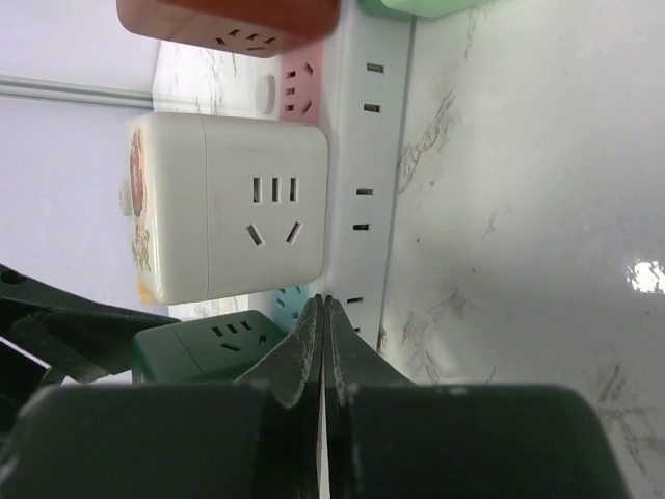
Once the picture is rotated 180 degrees, which would have the smaller top-origin y pixel value, the green plug at (x=213, y=348) or the small white cube at (x=227, y=192)?
the green plug

If a waterline drawn on the image rose steadily from its bottom edge, which of the small white cube at (x=227, y=192) or the green plug at (x=213, y=348) would it reach last?
the small white cube

